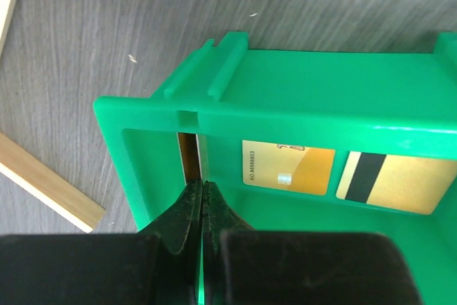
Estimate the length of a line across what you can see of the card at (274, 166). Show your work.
Actual size ≈ 5.3 cm
Opposite edges: (243, 162), (330, 173)
Apparent size = √((330 - 243)² + (173 - 162)²) = 88 px
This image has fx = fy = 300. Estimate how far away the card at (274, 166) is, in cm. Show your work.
Depth = focal length · actual size / apparent size = 300 · 5.3 / 88 = 18.1 cm
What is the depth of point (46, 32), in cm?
18.4
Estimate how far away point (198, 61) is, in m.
0.129
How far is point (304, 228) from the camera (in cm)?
18.2
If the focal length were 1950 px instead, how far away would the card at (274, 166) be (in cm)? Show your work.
Depth = focal length · actual size / apparent size = 1950 · 5.3 / 88 = 117.4 cm
